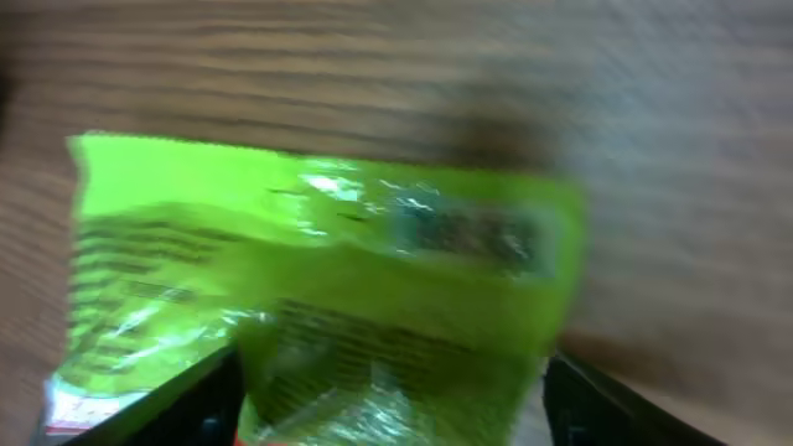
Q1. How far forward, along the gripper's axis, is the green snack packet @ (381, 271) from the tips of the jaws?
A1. 0.022 meters

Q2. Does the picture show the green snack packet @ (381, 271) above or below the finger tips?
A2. above

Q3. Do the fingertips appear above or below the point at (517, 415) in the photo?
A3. above

